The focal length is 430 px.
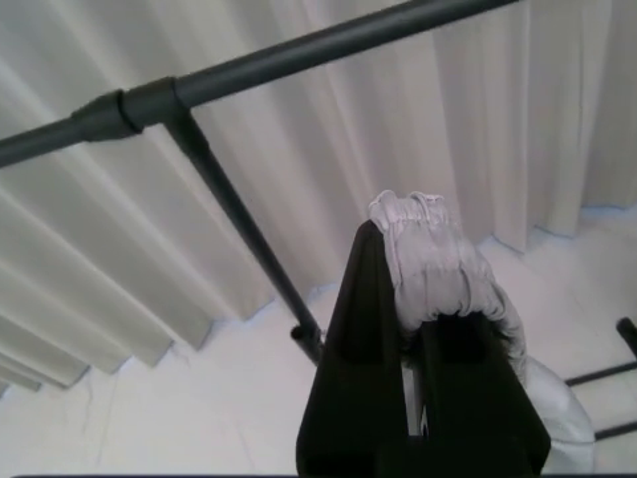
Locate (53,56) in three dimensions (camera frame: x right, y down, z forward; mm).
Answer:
(-502, -347, 859)

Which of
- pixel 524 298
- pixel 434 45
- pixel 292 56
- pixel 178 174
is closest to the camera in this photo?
pixel 292 56

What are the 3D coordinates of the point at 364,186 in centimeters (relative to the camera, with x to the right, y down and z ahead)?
(12.7, -14.6, 120.0)

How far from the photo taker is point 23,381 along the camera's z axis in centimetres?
162.7

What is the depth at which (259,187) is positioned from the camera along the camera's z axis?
3.970 ft

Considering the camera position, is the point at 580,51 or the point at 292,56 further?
the point at 580,51

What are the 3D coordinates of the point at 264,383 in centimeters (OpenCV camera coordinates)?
(-17.5, 47.0, 142.2)

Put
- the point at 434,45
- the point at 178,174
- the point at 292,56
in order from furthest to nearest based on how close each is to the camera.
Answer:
the point at 178,174 → the point at 434,45 → the point at 292,56

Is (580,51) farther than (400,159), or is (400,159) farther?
(400,159)

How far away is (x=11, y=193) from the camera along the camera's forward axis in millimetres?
1051

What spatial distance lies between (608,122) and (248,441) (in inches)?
54.98

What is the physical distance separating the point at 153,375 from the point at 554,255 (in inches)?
56.88

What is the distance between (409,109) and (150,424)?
4.182ft

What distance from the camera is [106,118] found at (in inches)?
13.75

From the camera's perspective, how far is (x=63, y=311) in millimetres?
1403

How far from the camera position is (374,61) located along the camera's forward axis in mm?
961

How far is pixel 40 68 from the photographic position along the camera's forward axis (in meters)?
0.87

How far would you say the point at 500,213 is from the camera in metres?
1.35

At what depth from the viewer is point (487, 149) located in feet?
3.89

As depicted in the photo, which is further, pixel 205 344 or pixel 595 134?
pixel 205 344

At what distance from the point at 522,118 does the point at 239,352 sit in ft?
3.79

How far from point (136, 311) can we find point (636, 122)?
1.63 m

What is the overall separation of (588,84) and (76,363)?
6.087 feet
